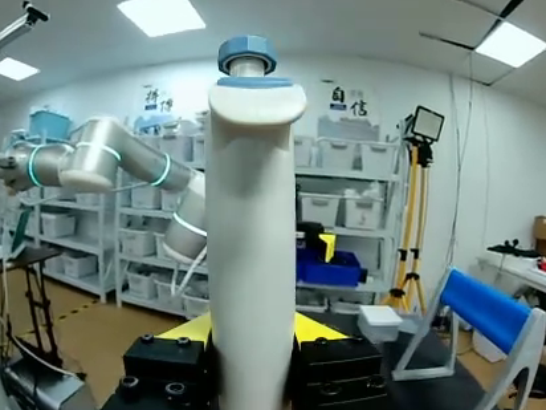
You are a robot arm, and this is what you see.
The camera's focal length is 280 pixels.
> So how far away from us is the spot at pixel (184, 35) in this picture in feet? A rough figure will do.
7 feet
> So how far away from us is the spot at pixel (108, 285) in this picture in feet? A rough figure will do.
8 feet
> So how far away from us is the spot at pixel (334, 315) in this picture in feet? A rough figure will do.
3 feet
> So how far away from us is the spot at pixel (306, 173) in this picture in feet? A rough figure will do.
7 feet
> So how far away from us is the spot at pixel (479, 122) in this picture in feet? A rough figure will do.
8 feet
